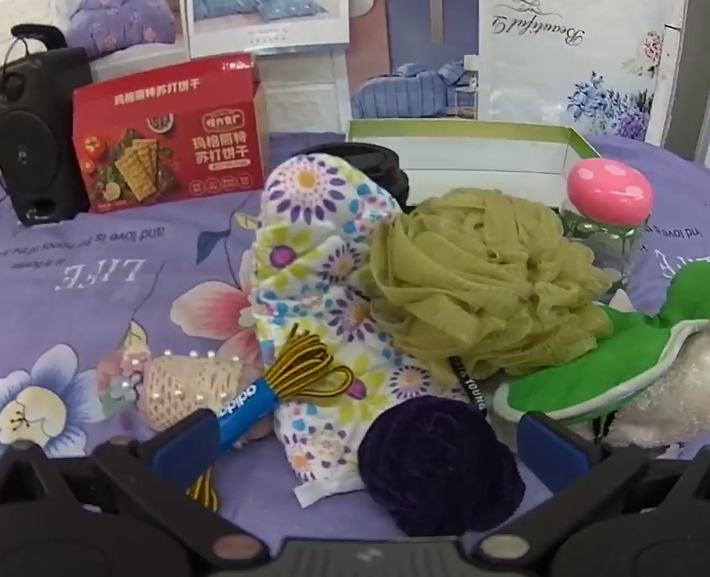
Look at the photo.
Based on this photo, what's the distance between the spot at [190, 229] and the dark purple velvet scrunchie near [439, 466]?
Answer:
Around 35.2 cm.
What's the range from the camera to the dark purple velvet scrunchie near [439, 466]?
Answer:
Around 18.6 cm.
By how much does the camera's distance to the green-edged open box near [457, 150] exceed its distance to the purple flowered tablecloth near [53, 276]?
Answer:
Around 12.7 cm.
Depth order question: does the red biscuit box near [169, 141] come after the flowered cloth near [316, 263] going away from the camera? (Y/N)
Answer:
Y.
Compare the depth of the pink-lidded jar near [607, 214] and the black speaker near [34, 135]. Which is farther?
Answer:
The black speaker.
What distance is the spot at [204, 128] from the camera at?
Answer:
Around 46.7 cm.
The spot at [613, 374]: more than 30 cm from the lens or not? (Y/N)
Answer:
N.
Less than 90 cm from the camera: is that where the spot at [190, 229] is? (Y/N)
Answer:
Y.
